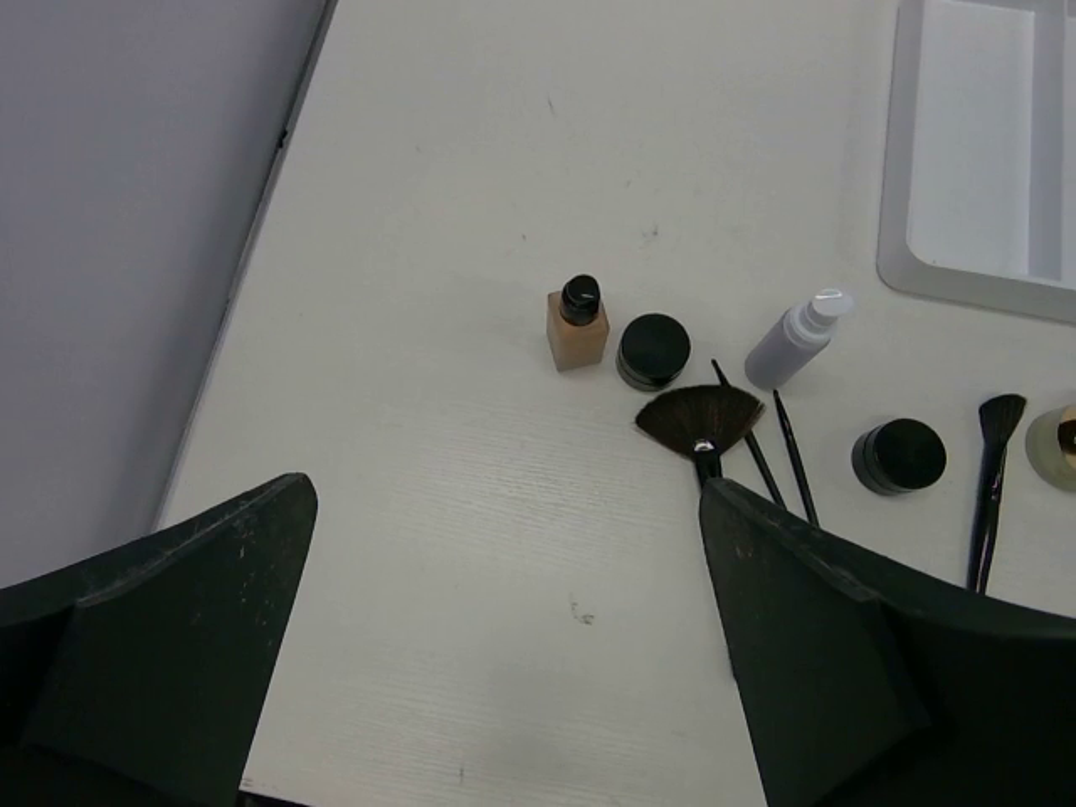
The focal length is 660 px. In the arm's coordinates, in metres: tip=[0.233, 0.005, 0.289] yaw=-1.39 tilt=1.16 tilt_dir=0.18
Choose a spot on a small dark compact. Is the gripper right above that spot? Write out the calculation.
Small dark compact: at (898, 458)
Spot straight below the gripper: (527, 560)
Gap right in the picture ≈ 0.226 m
Gap up in the picture ≈ 0.057 m
Picture right, in the arm's axes = (cos(yaw), sin(yaw)) = (cos(-1.39), sin(-1.39)) = (0.180, -0.984)
Picture up, in the arm's axes = (-sin(yaw), cos(yaw)) = (0.984, 0.180)
Move = gap right × picture right + gap up × picture up = 0.226 × (0.180, -0.984) + 0.057 × (0.984, 0.180) = (0.097, -0.212) m
Goal = tip + move = (0.233, 0.005) + (0.097, -0.212) = (0.330, -0.207) m
Length of the move = √(0.097² + (-0.212)²) = 0.233 m
Lined up (within 0.02 m)? 0.233 ≥ 0.02, so no
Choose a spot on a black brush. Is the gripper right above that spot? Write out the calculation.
Black brush: at (999, 416)
Spot straight below the gripper: (527, 560)
Gap right in the picture ≈ 0.306 m
Gap up in the picture ≈ 0.089 m
Picture right, in the arm's axes = (cos(yaw), sin(yaw)) = (cos(-1.39), sin(-1.39)) = (0.180, -0.984)
Picture up, in the arm's axes = (-sin(yaw), cos(yaw)) = (0.984, 0.180)
Move = gap right × picture right + gap up × picture up = 0.306 × (0.180, -0.984) + 0.089 × (0.984, 0.180) = (0.143, -0.285) m
Goal = tip + move = (0.233, 0.005) + (0.143, -0.285) = (0.376, -0.280) m
Length of the move = √(0.143² + (-0.285)²) = 0.319 m
Lined up (within 0.02 m)? 0.319 ≥ 0.02, so no
